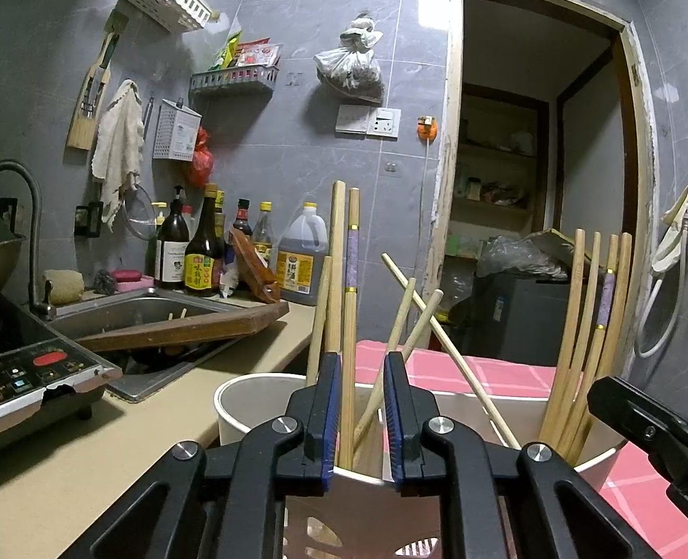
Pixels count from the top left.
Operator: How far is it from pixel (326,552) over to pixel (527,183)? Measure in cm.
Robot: 234.1 centimetres
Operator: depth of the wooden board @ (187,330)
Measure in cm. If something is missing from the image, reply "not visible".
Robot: 36.6 centimetres
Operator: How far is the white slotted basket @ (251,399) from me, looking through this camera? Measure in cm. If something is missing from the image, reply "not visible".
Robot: 14.0 centimetres
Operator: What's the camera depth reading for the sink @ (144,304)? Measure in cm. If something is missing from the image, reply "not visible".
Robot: 65.0 centimetres
